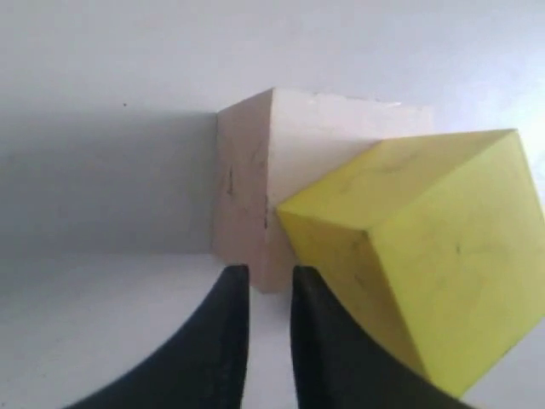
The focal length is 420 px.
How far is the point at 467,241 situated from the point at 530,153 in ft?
0.838

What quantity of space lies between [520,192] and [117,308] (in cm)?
18.8

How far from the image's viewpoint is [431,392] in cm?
6.3

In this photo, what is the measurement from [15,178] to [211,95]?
0.103 m

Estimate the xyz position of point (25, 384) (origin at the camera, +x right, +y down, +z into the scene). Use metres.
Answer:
(-0.118, 0.096, 0.203)

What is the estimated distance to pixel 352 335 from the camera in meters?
0.081

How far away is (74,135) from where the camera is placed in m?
0.205

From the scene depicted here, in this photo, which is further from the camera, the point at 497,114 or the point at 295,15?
the point at 497,114

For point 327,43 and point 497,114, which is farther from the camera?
point 497,114

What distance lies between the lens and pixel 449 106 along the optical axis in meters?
0.294

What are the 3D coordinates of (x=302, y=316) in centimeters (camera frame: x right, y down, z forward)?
(0.7, 3.0, 9.6)

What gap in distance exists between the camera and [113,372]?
0.218 m

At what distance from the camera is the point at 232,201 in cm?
20.0

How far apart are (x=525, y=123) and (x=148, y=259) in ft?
0.955

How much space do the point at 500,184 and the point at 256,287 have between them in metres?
0.095

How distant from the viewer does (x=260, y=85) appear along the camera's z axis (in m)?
0.240

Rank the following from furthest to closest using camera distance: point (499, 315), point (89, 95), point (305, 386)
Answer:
point (89, 95) → point (499, 315) → point (305, 386)

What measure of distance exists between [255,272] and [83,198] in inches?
3.87

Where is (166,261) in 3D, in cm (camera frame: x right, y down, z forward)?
(-5.6, 4.1, 22.5)

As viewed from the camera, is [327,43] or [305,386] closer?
[305,386]

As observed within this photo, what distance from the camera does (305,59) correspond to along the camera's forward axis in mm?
250

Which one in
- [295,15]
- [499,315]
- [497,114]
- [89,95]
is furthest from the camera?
[497,114]

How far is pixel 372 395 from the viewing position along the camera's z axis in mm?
62
